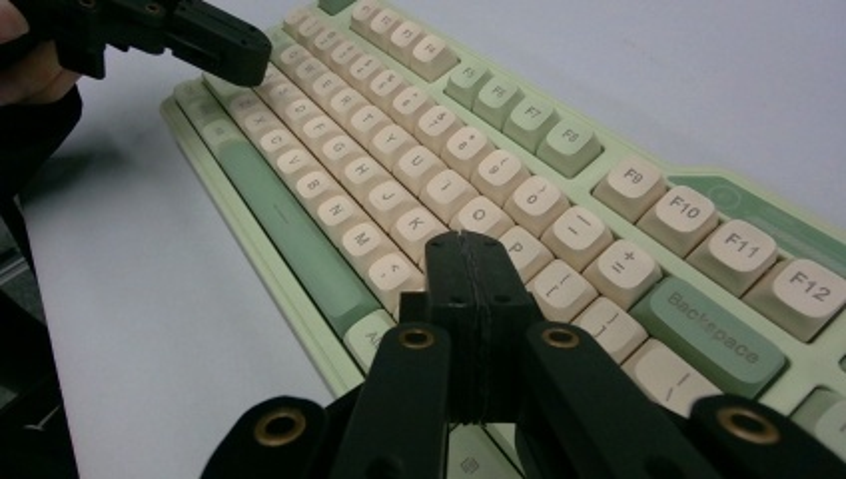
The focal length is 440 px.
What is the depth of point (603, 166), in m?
0.16
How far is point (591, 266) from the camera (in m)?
0.14
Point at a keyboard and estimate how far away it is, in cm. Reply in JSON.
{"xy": [396, 144], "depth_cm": 18.5}
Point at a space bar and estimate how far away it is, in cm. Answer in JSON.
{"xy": [342, 296], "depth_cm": 15.4}
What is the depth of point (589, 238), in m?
0.14
